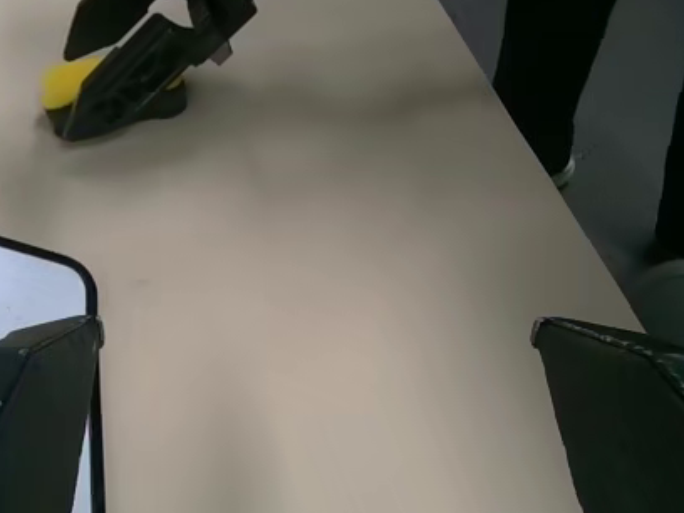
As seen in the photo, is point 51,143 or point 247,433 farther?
point 51,143

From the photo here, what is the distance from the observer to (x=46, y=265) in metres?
0.226

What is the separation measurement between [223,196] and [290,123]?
54 millimetres

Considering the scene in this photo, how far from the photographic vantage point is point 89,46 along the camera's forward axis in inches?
11.36

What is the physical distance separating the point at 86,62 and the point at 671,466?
11.17 inches

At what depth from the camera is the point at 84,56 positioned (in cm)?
29.1

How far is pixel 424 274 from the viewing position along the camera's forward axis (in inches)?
10.01

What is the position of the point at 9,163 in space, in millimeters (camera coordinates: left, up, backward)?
(150, 42, -284)

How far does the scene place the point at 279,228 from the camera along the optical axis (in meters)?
0.266

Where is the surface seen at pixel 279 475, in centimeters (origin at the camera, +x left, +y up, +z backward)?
(1.9, -6.7, -20.0)

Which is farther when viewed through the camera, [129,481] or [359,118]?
[359,118]

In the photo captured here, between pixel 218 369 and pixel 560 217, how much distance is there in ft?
0.495

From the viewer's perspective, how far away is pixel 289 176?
0.285 meters

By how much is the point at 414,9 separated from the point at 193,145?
15.2cm

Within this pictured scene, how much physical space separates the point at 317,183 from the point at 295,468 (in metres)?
0.126

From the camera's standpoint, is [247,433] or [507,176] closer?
[247,433]

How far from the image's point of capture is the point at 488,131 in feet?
1.018

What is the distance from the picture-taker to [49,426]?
7.4 centimetres

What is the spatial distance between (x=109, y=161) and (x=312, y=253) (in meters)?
0.105

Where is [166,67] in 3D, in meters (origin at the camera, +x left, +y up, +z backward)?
(0.071, 0.077, -0.265)

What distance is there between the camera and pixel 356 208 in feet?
0.901
